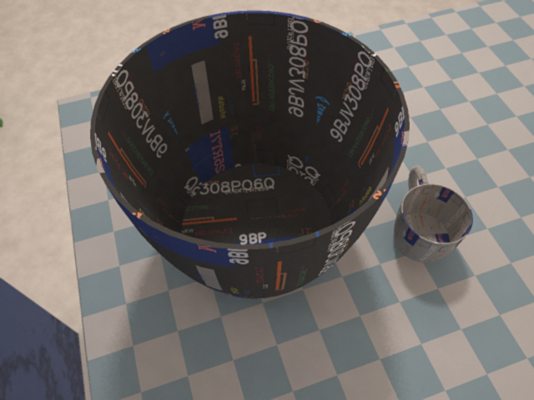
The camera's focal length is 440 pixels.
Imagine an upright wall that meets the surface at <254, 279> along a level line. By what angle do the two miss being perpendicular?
83°
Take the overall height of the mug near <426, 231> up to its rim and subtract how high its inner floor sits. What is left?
5.3 cm
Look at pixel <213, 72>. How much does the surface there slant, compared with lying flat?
83°
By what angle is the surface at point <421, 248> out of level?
88°
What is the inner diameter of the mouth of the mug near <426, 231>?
7.0 cm
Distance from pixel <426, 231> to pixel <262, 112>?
23.2 cm
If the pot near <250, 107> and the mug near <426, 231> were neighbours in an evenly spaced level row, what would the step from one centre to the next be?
18.8 cm
